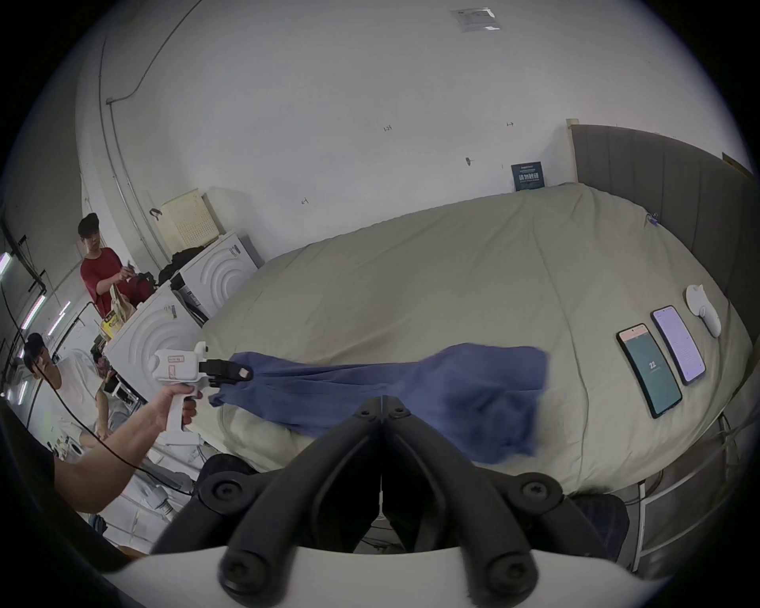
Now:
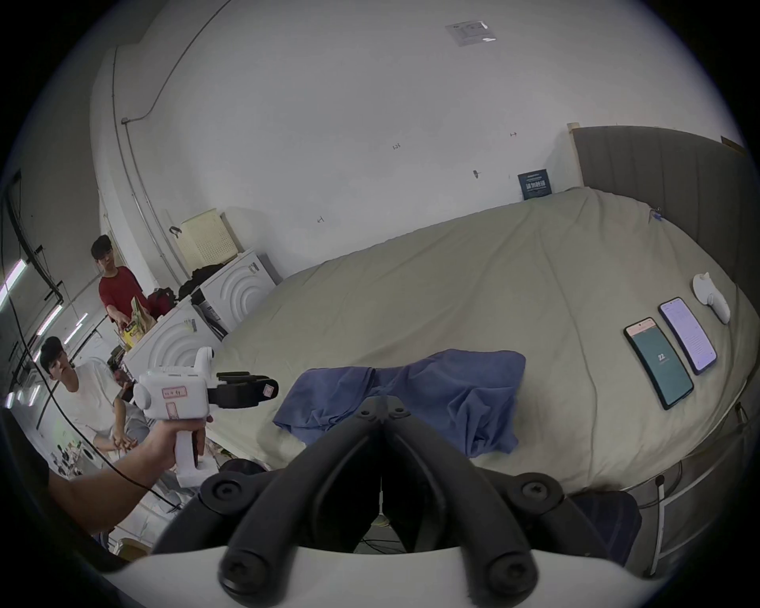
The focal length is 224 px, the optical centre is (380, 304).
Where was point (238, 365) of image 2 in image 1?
[218, 353]
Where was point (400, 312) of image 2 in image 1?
[387, 301]
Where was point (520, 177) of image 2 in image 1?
[513, 167]
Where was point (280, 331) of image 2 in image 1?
[261, 318]
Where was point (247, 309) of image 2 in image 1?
[228, 294]
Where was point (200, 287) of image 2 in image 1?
[179, 272]
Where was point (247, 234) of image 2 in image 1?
[229, 216]
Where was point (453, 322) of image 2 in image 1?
[443, 315]
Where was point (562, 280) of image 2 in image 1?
[556, 277]
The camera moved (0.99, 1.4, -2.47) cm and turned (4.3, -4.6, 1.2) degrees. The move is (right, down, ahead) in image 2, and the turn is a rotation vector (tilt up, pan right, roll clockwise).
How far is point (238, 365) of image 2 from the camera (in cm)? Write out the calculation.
Same point in image 1: (218, 353)
Lens distortion: too large to triangulate
Depth by eye ≈ 73.5 cm
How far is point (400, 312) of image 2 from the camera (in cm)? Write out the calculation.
Same point in image 1: (387, 301)
Lens distortion: small
Without the rotation = (387, 301) rotated by (-4.3, 4.6, -1.2) degrees = (405, 318)
Shift in y = 318 - 312 = 6 px, too small to triangulate
Depth by eye ≈ 55.9 cm
